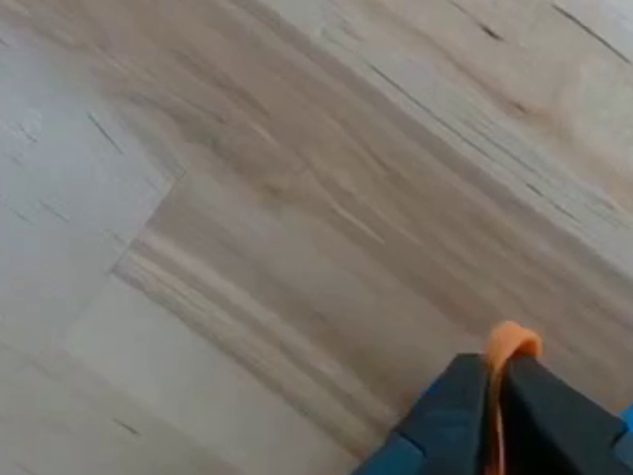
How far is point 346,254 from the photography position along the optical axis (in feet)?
0.40

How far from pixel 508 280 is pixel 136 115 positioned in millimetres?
80

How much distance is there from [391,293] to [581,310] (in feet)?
0.13

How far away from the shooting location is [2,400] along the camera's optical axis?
127 millimetres

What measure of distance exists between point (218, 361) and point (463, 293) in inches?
1.94

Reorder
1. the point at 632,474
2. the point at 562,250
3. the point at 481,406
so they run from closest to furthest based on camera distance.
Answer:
the point at 632,474, the point at 481,406, the point at 562,250

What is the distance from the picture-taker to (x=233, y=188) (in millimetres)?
126

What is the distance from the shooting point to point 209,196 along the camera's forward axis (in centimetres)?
12.7

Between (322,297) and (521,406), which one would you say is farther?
(322,297)

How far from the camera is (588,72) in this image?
0.394ft

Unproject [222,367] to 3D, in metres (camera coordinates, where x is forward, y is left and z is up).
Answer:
(0.123, 0.018, -0.025)

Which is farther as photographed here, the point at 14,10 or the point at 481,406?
the point at 14,10

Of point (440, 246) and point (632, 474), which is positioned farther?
point (440, 246)

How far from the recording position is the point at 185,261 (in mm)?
126

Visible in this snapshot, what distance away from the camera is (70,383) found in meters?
0.13

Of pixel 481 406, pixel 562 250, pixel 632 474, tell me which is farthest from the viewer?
pixel 562 250

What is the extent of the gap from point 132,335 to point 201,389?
0.02 m

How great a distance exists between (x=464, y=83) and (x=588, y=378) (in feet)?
0.21

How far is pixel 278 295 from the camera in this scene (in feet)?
0.40

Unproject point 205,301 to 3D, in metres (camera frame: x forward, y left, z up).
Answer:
(0.124, 0.021, -0.013)

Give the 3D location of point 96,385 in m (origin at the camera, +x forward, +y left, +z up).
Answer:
(0.125, 0.041, -0.029)

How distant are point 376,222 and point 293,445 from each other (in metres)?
0.05

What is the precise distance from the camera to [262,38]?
0.13 m
